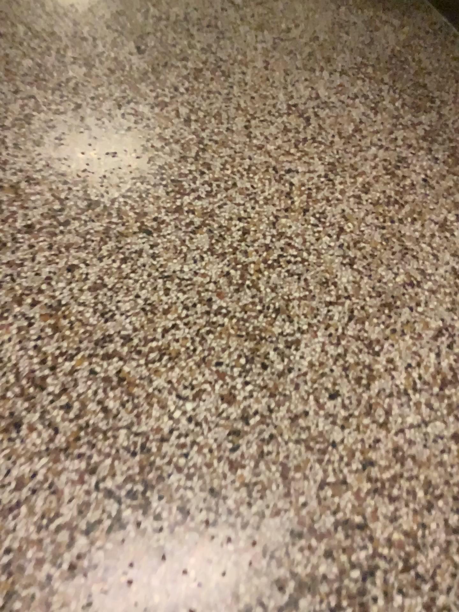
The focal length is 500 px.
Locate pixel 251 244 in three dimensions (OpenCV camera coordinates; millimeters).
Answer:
(68, -170, 1530)

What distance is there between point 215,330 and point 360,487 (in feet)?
1.71

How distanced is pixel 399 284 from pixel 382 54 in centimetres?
134

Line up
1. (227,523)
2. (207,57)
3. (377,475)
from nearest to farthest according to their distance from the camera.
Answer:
1. (227,523)
2. (377,475)
3. (207,57)

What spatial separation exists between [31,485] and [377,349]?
0.90 metres

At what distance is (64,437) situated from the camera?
3.71 ft

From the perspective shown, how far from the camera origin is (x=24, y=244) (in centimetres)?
145

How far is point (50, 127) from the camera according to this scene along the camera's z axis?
1.76 m

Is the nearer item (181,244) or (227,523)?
(227,523)

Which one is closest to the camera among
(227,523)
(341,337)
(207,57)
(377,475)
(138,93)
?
(227,523)

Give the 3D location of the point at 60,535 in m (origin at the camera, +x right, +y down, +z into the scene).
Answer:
(-0.34, 0.48, 1.02)

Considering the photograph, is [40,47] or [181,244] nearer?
[181,244]

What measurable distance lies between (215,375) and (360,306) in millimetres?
475

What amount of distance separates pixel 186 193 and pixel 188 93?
57cm

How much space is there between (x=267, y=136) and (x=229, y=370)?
0.98 metres

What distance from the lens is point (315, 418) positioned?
1.22m

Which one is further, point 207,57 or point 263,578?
point 207,57

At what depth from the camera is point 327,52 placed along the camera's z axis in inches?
88.1

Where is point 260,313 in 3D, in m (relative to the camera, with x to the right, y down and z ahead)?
(0.09, 0.04, 1.38)

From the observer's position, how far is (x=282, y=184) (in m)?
1.70

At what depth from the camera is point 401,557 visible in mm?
1050

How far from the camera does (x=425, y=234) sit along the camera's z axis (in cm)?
162

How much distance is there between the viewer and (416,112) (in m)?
2.03
